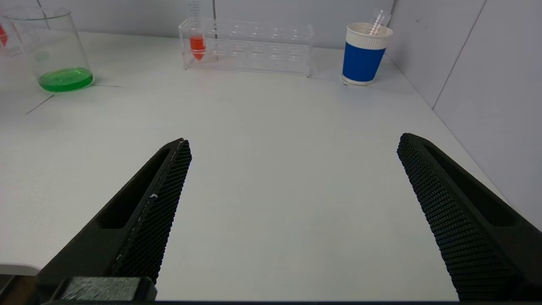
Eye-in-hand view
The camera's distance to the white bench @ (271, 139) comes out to 35.9 centimeters.
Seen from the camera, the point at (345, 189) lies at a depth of 29.7 centimeters.
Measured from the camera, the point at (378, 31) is 47.7 centimeters away.
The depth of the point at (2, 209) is 25.2 centimeters.
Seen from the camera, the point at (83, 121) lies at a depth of 36.7 centimeters.
